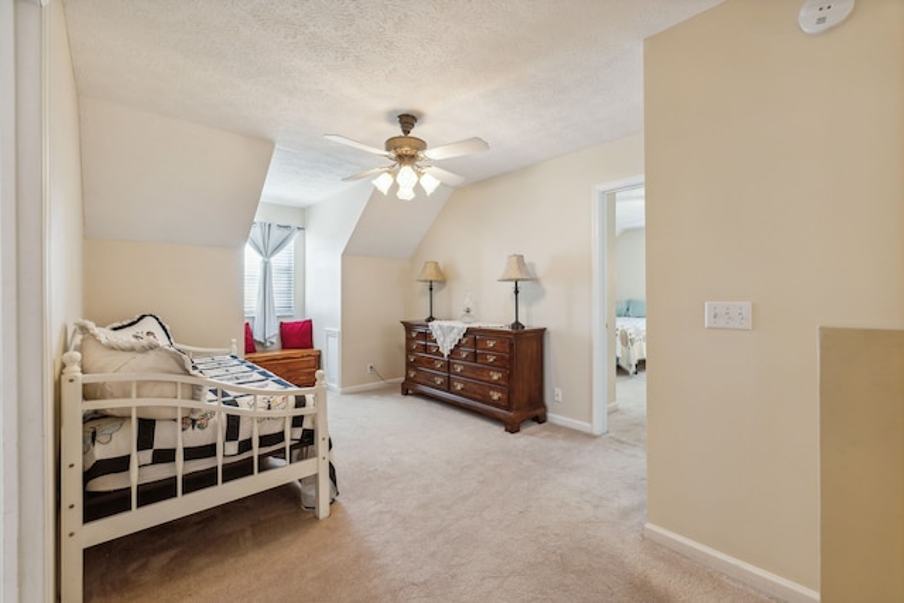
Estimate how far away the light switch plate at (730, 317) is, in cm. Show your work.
Endpoints: (704, 315), (752, 315)
Actual span ≈ 19.9 cm
Apparent span = 752 - 704 = 48 px
Focal length ≈ 390 px
Depth = focal length × actual span / apparent span = 390 × 19.9 / 48 = 161.7 cm
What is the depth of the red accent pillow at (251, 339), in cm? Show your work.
Endpoints: (248, 321), (250, 353)
Actual span ≈ 36.6 cm
Apparent span = √((250 - 248)² + (353 - 321)²) = 32 px
Depth = focal length × actual span / apparent span = 390 × 36.6 / 32 = 446.1 cm
